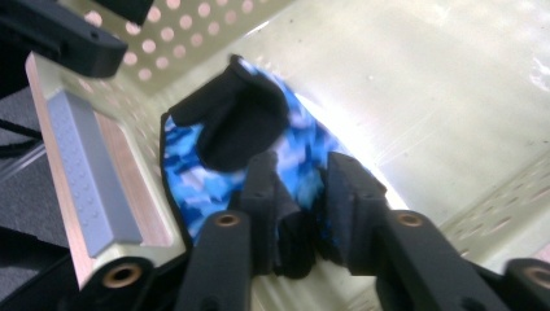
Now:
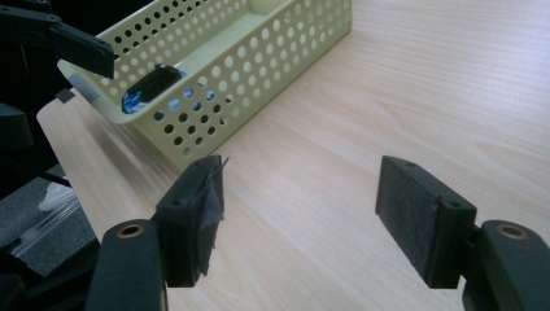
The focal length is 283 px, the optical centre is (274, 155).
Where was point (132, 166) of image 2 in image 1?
hidden
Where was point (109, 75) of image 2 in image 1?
moved
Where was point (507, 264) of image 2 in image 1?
on the gripper
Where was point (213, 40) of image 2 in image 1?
out of view
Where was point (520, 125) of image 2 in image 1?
out of view
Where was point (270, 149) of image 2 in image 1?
out of view
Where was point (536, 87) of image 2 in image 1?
out of view
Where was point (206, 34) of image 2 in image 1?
out of view
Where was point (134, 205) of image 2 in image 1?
out of view
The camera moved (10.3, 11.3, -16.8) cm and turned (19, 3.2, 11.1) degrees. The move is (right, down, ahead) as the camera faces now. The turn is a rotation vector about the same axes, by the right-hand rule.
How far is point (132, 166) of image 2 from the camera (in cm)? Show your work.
Match in image 1: hidden, so can't triangulate
Depth ≈ 29.7 cm
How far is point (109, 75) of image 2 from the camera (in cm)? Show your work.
Match in image 1: it moved, so can't triangulate
Depth ≈ 20.1 cm
